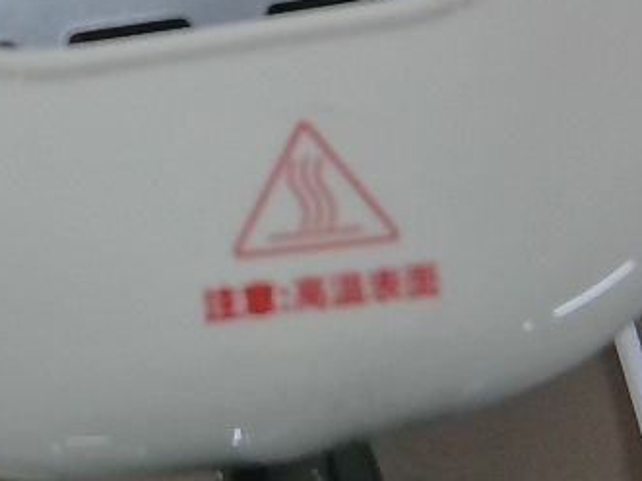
What depth does the camera see the spot at column 400, row 402 at? Reply in plain English. -> That's 4.1 inches.
What is the depth value of the red triangle sticker? Reply in plain English. -> Approximately 3.8 inches.
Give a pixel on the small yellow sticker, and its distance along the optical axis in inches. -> I can't tell, because I don't see any small yellow sticker.
